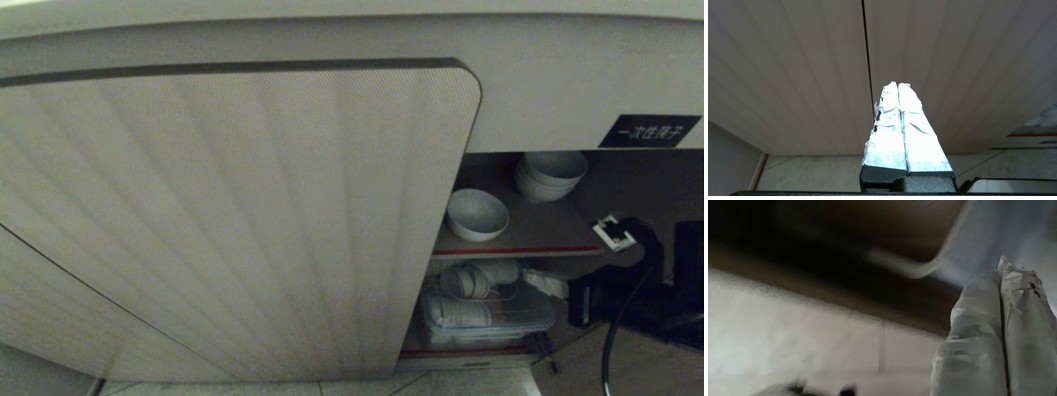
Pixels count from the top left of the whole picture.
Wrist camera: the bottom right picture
the surface at (1017, 235) observed depth - 39.9 cm
the surface at (789, 379) observed depth - 88.0 cm
the surface at (886, 336)/the surface at (1015, 290) farther from lens - the surface at (886, 336)
the surface at (1047, 341) vs the surface at (1019, 246) closest - the surface at (1047, 341)
